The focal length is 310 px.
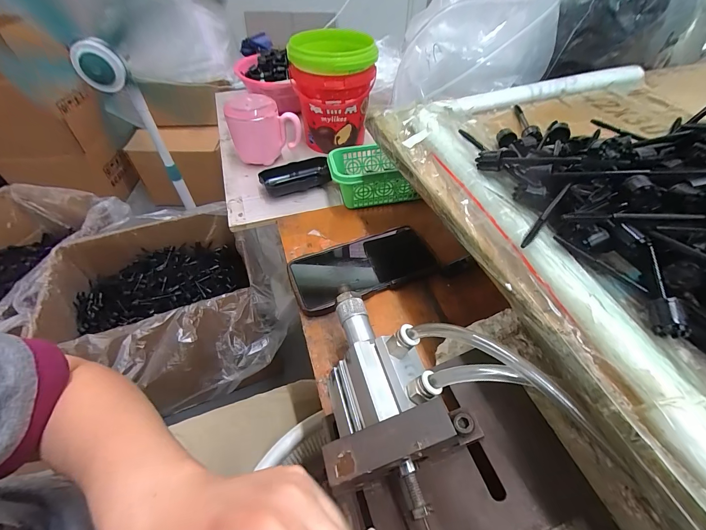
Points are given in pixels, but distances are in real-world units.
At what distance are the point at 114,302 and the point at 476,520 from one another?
87.7cm

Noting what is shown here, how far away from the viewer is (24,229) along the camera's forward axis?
3.261ft

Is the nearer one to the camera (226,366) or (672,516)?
(672,516)

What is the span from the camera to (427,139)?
11.38 inches

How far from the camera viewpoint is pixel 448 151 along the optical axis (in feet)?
0.89

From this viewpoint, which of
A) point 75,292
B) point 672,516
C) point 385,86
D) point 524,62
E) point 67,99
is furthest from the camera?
point 67,99

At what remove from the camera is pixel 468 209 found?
226 mm

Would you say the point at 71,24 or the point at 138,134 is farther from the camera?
the point at 138,134

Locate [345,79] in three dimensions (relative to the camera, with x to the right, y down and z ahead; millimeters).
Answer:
(-11, -265, 447)

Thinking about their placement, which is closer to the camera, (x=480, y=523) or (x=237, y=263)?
(x=480, y=523)

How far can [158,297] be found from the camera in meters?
0.76

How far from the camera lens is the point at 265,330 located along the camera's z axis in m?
0.69

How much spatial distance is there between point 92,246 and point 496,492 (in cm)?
96.5

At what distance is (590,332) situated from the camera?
0.15 meters

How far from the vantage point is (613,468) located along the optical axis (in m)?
0.19

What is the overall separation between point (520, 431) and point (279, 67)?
674mm

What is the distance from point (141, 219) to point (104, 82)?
1.099 feet

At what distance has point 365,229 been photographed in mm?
416

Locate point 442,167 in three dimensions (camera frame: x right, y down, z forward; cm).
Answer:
(7.6, -8.2, 26.5)

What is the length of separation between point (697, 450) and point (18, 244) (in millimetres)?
1481

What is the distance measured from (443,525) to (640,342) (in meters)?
0.15

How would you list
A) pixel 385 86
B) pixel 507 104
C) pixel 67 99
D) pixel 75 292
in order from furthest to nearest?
pixel 67 99 → pixel 75 292 → pixel 385 86 → pixel 507 104

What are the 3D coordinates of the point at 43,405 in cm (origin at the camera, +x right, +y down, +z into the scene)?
(-21.7, 9.9, 22.0)
